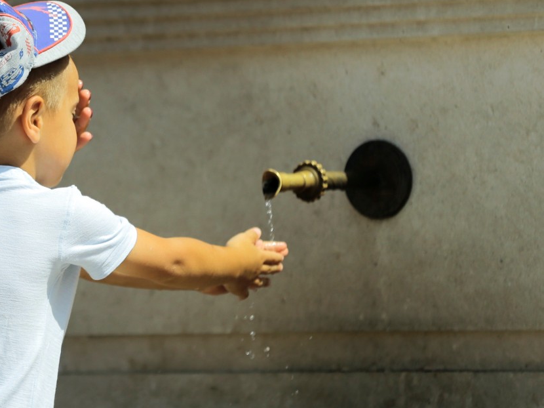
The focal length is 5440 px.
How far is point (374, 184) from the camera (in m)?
7.038
